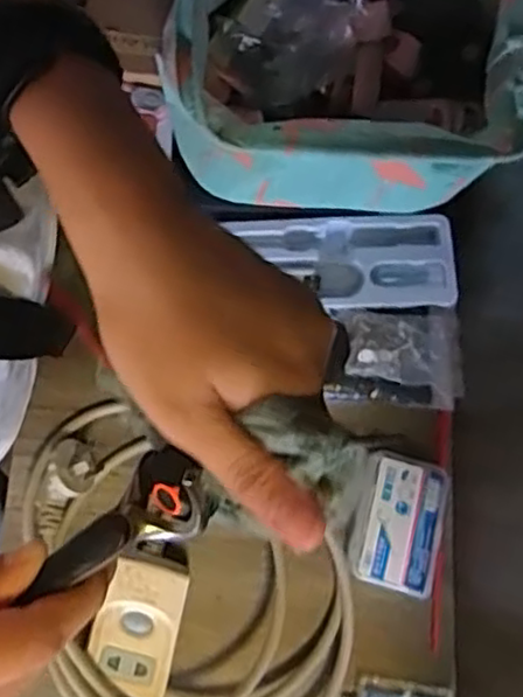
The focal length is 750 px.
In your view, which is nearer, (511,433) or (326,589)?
(511,433)

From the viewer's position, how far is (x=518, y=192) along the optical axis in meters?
0.49

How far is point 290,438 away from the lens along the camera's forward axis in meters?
0.23

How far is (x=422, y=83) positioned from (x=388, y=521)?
0.29 meters

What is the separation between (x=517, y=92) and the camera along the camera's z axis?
0.44 meters

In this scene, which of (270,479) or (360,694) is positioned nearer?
(270,479)

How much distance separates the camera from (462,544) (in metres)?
0.54

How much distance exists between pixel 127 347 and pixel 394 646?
37.2 centimetres

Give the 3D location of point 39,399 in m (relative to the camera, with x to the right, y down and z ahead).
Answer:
(-0.155, 0.035, 0.519)

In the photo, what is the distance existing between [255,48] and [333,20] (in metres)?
0.05

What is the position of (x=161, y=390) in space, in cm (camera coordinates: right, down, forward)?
(-3.1, 1.2, 23.7)

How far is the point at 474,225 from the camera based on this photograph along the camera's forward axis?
52.9cm

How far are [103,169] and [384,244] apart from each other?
316 millimetres

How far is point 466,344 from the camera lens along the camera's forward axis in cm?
53.6

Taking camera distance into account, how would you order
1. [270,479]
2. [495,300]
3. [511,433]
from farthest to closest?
[495,300]
[511,433]
[270,479]

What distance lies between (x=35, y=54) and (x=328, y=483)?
0.17 m

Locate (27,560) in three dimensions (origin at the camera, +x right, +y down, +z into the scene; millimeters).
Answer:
(-74, 66, 243)

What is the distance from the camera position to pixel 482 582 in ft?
1.70

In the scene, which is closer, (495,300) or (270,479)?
(270,479)

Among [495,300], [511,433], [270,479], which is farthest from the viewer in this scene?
[495,300]

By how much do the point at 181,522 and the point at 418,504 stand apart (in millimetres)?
303

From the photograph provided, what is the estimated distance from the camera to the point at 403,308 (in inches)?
21.18

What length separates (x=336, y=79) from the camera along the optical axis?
491mm
